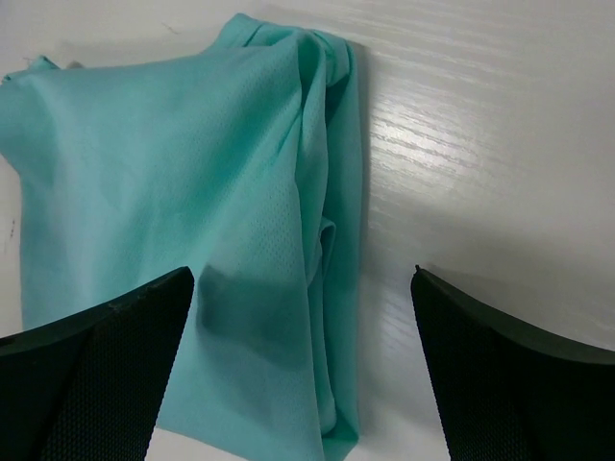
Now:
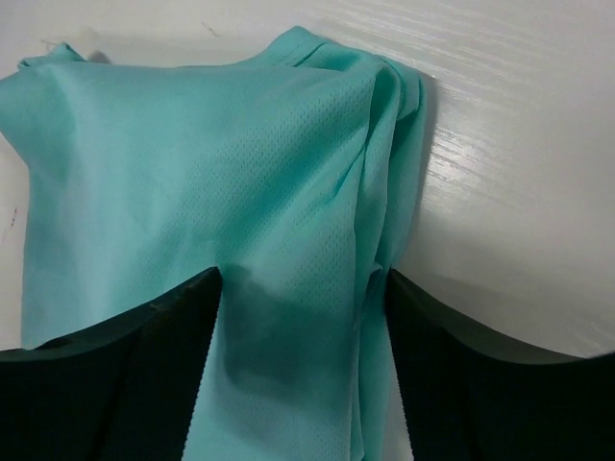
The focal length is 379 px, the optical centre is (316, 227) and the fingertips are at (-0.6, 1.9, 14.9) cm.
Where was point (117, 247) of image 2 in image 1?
[98, 231]
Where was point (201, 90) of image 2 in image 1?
[158, 78]
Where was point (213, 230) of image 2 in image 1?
[178, 203]
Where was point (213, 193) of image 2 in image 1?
[173, 168]
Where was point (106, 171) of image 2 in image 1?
[83, 162]
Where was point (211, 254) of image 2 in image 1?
[180, 226]
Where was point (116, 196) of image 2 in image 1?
[94, 184]
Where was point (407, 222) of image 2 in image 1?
[358, 183]
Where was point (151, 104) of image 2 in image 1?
[116, 95]
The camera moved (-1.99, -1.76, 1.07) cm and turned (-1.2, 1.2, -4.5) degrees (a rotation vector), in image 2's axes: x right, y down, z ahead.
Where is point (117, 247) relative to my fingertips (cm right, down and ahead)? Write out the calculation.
In image 1: (98, 231)
Lens distortion: small
Corrected for the turn = (98, 231) rotated by (1.2, -1.2, 4.5) degrees = (88, 205)
Shift in y = 205 − 247 = -42 px
Pixels from centre = 205 − 227 = -22 px
Depth = (focal length × move down − pixels from centre × move ahead) ÷ shift = (379 × (-1.76) − (-22) × 1.07) ÷ (-42) = (-667.04 − (-23.54)) ÷ (-42) = -643.5 ÷ (-42) = 15.3 cm
Right of the camera = (x − centre x) × depth ÷ focal length = (117 − 316) × 15.3 ÷ 379 = -8.0 cm
Down from the camera = (y − centre y) × depth ÷ focal length = (247 − 227) × 15.3 ÷ 379 = 0.8 cm
From the fingertips = (right, down, depth) − fingertips = (-8.0, 0.8, 15.3) − (-0.6, 1.9, 14.9) = (-7.4, -1.1, 0.4) cm
Between the fingers? no
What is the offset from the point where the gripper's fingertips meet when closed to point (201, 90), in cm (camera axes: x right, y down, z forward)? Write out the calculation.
In image 1: (158, 78)
Lens distortion: small
Corrected for the turn = (158, 78) rotated by (1.2, -1.2, 4.5) degrees = (160, 55)
Shift in x = 160 − 201 = -41 px
Pixels from centre = 160 − 316 = -156 px
Depth = (focal length × move right − pixels from centre × move ahead) ÷ shift = (379 × (-1.99) − (-156) × 1.07) ÷ (-41) = (-754.21 − (-166.92)) ÷ (-41) = -587.29 ÷ (-41) = 14.3 cm
Right of the camera = (x − centre x) × depth ÷ focal length = (201 − 316) × 14.3 ÷ 379 = -4.3 cm
Down from the camera = (y − centre y) × depth ÷ focal length = (90 − 227) × 14.3 ÷ 379 = -5.2 cm
From the fingertips = (right, down, depth) − fingertips = (-4.3, -5.2, 14.3) − (-0.6, 1.9, 14.9) = (-3.7, -7.1, -0.6) cm
Between the fingers? no
